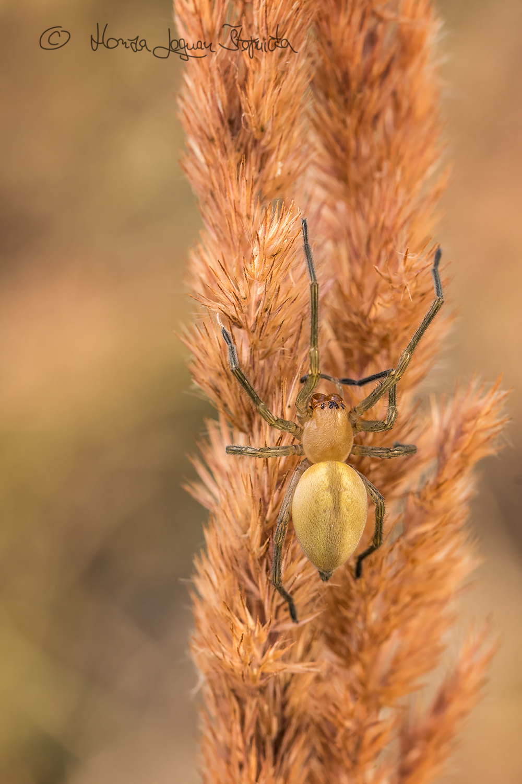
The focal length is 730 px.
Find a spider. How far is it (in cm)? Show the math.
Position in the image: (328, 454)
Opposite edges: (296, 620), (303, 219)
Apparent size = sqrt((303 - 296)^2 + (620 - 219)^2) = 401 px
True size: about 2.5 cm
Depth = focal length * true size / apparent size = 730 * 2.5 / 401 = 4.6 cm
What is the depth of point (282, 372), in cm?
4.3
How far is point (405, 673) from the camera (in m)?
0.047
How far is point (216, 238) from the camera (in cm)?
4.2
